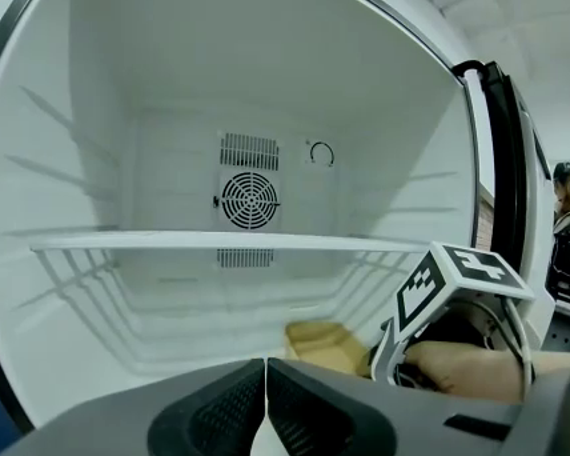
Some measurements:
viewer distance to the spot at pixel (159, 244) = 10.5 cm
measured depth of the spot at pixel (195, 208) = 26.7 cm
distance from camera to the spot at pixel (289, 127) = 32.1 cm
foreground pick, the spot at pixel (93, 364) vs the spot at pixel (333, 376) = the spot at pixel (333, 376)
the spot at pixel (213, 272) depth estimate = 28.1 cm
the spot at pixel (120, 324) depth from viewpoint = 18.3 cm
